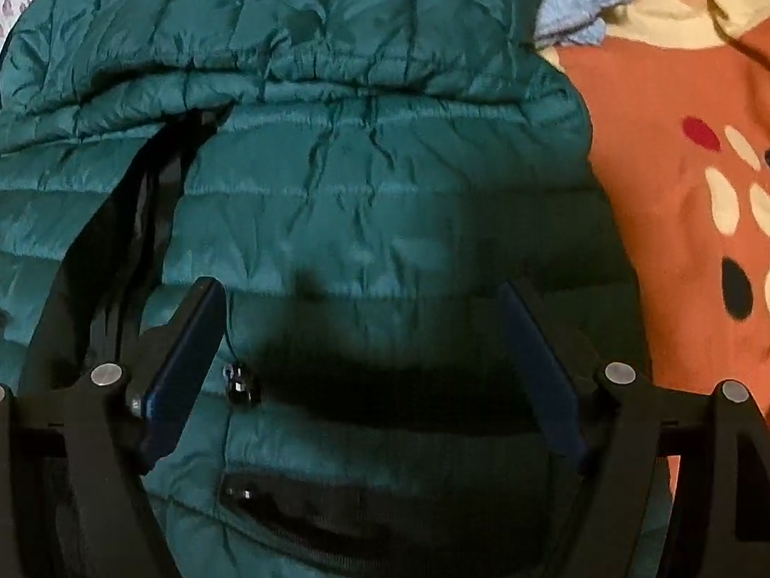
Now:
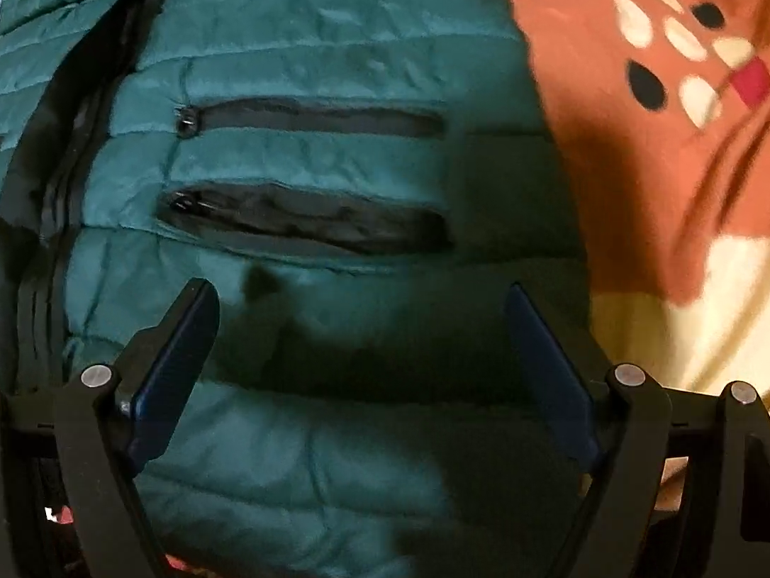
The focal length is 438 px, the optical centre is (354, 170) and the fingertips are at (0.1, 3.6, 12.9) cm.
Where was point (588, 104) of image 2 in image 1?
[687, 327]
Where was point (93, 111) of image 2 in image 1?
[113, 333]
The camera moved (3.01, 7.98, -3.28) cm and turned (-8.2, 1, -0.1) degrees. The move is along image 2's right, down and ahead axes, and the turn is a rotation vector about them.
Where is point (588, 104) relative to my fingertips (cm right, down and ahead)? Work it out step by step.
Same point in image 1: (687, 327)
Lens distortion: too large to triangulate
Depth by eye ≈ 17.6 cm
Right of the camera ≈ 10.6 cm
Down from the camera ≈ -3.0 cm
Offset = (right, down, depth) − fingertips = (10.6, -3.0, 17.6) − (0.1, 3.6, 12.9) = (10.5, -6.6, 4.7) cm
Between the fingers? no
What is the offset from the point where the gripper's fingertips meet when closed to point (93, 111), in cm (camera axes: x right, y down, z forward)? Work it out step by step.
Same point in image 1: (113, 333)
Lens distortion: too large to triangulate
Depth by eye ≈ 20.3 cm
Right of the camera ≈ -14.0 cm
Down from the camera ≈ -3.1 cm
Offset = (right, down, depth) − fingertips = (-14.0, -3.1, 20.3) − (0.1, 3.6, 12.9) = (-14.1, -6.7, 7.4) cm
Between the fingers? no
